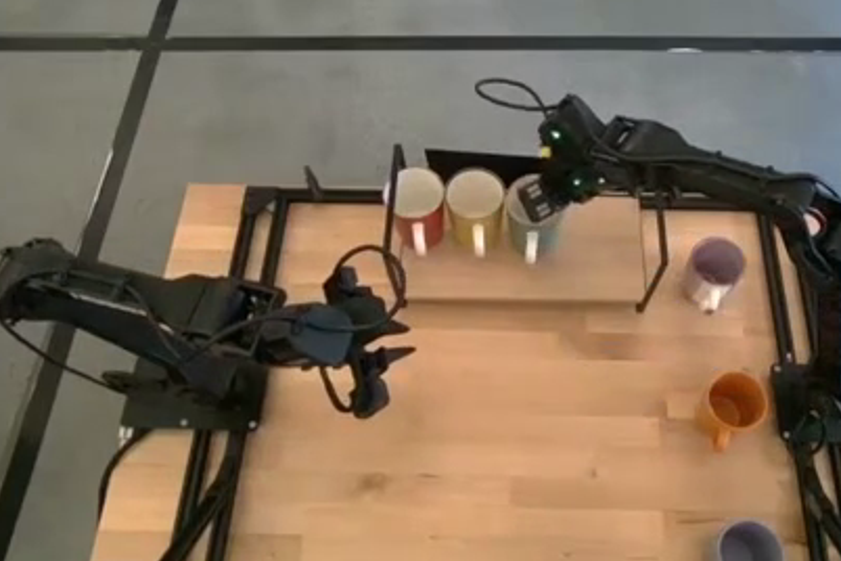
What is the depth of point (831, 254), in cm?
72.4
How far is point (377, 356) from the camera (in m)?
0.79
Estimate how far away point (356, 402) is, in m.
0.77
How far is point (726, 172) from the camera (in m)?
0.75
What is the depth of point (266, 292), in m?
0.70
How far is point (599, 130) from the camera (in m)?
0.84
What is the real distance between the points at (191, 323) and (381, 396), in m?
0.21
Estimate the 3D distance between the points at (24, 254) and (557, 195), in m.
0.66
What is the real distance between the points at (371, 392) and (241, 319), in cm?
16.2
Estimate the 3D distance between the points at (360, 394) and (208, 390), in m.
0.28
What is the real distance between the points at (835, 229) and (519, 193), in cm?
40.9
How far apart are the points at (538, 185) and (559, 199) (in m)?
0.04
